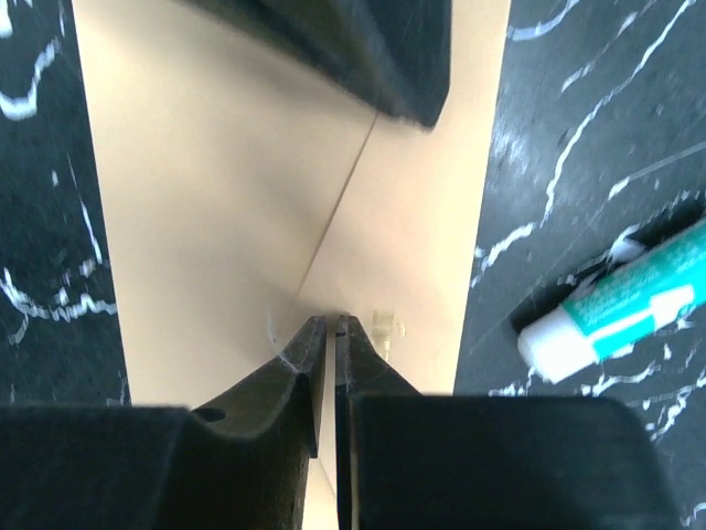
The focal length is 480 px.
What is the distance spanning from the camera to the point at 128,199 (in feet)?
0.46

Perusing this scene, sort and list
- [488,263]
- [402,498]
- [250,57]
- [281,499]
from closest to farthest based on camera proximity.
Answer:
[402,498]
[281,499]
[250,57]
[488,263]

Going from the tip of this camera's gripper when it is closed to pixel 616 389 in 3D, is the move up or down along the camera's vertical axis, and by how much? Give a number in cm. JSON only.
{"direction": "down", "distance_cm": 2.3}

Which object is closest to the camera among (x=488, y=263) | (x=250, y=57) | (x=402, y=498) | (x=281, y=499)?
(x=402, y=498)

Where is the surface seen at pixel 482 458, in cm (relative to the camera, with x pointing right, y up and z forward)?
(0.8, -1.3, 3.1)

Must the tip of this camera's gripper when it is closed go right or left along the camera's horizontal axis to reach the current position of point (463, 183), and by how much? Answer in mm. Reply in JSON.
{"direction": "right", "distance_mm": 39}

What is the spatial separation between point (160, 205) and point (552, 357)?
4.78 inches

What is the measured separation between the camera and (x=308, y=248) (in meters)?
0.14

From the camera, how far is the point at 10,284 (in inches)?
5.99

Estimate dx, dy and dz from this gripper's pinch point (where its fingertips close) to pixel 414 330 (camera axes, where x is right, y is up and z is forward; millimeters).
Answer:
(27, -2, 2)

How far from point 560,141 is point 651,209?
0.04m

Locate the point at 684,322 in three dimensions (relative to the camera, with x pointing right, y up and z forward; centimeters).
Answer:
(10.5, -1.8, 15.0)

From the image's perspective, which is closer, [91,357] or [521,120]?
[521,120]

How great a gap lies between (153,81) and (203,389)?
0.10 metres

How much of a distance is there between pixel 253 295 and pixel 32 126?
78 mm

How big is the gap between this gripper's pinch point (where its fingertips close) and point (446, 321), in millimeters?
37

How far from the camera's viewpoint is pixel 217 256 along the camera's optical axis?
14.4cm

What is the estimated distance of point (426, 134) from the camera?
0.13 m

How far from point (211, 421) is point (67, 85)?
4.29 inches

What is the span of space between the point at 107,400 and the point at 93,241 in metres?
0.06

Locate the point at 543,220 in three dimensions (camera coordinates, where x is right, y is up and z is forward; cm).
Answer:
(5.6, 1.3, 13.9)

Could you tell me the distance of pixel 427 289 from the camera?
0.15 metres

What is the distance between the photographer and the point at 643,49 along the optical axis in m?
0.12

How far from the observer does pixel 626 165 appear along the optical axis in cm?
13.3

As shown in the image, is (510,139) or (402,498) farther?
(510,139)

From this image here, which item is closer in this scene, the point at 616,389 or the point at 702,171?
the point at 702,171

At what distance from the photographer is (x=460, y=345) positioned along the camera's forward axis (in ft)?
0.51
